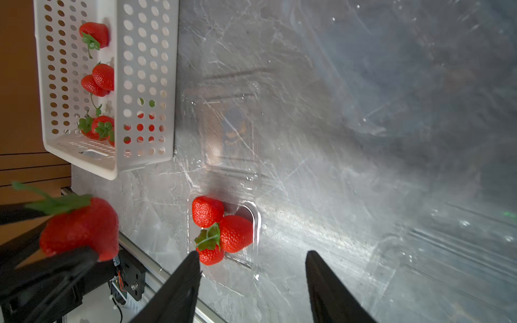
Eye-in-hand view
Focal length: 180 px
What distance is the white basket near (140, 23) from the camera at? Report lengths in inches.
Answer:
Looks like 8.3 in.
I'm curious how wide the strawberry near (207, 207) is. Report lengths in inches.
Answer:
Probably around 1.5 in.
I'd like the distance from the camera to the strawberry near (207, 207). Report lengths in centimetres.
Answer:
It's roughly 20.8 cm from the lens.
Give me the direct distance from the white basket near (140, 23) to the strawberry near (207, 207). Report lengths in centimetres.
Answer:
Looks like 21.5 cm.
